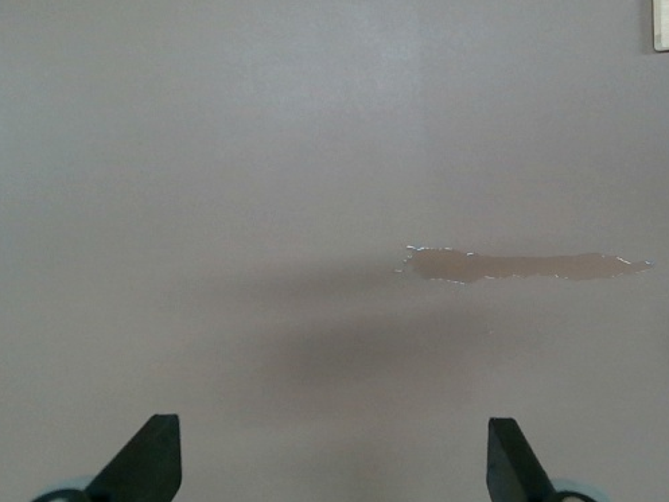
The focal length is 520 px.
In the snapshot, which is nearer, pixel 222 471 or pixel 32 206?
pixel 32 206

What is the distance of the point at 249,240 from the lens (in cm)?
60.1

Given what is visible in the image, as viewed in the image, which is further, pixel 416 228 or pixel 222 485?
pixel 222 485

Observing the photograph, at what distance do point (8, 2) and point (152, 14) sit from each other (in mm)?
154

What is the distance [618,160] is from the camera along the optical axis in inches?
21.73

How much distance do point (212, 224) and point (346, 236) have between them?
0.153m

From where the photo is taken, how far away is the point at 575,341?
596 millimetres

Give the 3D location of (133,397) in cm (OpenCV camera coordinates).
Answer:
(-24.0, 17.6, 64.9)

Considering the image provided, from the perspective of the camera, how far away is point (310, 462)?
2.131 feet

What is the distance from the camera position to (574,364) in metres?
0.601

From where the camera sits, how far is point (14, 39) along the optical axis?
574mm

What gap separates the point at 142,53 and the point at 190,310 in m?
0.290

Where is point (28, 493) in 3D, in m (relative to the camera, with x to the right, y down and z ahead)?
(-0.380, 0.302, 0.685)

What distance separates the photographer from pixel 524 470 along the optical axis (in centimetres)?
11.8

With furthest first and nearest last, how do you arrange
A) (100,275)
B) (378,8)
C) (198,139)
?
(100,275) → (198,139) → (378,8)

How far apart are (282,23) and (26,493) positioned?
0.650 m

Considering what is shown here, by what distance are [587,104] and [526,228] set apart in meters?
0.149

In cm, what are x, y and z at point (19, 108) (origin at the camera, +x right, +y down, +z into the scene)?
(-34.6, -15.8, 58.9)

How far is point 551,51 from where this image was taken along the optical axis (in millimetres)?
535

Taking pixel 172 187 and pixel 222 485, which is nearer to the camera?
pixel 172 187

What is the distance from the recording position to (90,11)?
0.562 m

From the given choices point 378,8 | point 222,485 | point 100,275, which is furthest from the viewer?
point 222,485

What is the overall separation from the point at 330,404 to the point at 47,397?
342 millimetres
